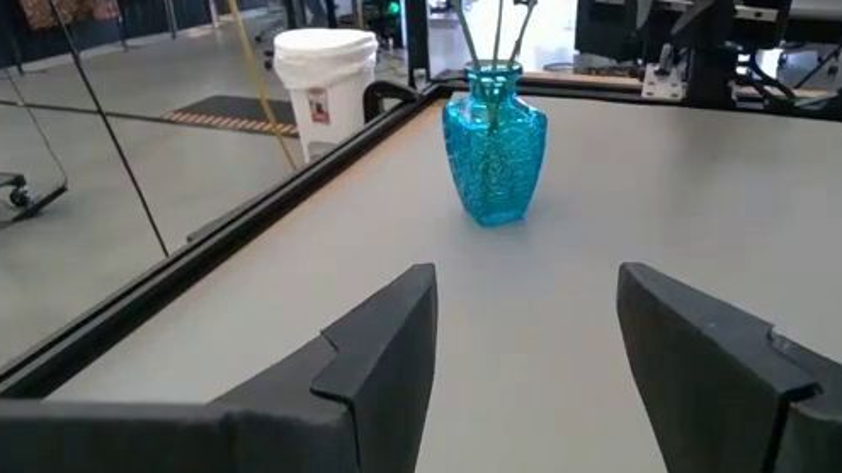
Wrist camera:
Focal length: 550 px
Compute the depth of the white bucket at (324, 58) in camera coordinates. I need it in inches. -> Its depth is about 93.3 in.
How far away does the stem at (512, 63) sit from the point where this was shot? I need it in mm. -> About 432 mm.
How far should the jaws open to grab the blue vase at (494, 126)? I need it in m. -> The blue vase at (494, 126): about 0.080 m.
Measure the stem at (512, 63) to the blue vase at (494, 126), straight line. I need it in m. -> Approximately 0.053 m.
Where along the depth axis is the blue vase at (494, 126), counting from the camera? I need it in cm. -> Estimated at 42.4 cm.
